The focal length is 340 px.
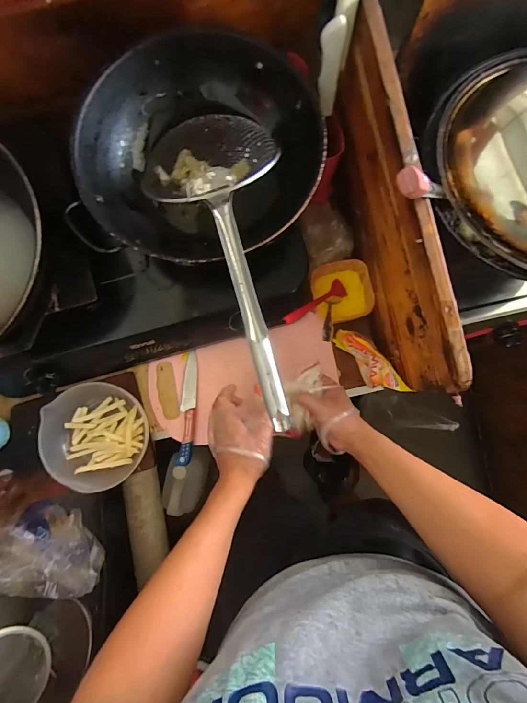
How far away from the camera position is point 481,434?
3.916 feet

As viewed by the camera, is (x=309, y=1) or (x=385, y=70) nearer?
(x=385, y=70)

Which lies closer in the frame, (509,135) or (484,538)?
(484,538)

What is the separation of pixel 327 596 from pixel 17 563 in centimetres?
66.8

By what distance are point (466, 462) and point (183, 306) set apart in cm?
109.1

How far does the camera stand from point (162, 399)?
0.622 metres

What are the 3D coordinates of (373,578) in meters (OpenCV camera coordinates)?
(0.109, 0.226, 0.337)

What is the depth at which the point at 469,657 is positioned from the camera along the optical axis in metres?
0.232

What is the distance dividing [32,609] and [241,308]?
3.137 feet

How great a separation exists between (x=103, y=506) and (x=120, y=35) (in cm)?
128.7

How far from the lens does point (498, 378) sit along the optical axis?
106.9cm

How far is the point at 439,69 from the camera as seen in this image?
0.476 m

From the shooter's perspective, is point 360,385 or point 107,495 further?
point 107,495

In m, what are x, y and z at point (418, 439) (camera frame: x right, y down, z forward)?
(0.555, 0.315, 1.213)

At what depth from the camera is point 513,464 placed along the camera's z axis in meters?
1.067

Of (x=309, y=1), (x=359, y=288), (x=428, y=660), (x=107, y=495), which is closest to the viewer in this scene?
(x=428, y=660)

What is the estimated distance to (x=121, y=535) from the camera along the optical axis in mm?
1243

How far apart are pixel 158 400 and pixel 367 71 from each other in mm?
580

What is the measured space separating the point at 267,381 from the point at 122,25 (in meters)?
0.512

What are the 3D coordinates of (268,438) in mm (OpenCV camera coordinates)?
(7, 119, 467)

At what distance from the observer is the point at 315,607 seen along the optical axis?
11.61 inches

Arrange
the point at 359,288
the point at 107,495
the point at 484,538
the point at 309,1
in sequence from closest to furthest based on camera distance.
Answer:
the point at 484,538 → the point at 309,1 → the point at 359,288 → the point at 107,495

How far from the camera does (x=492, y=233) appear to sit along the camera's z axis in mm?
422
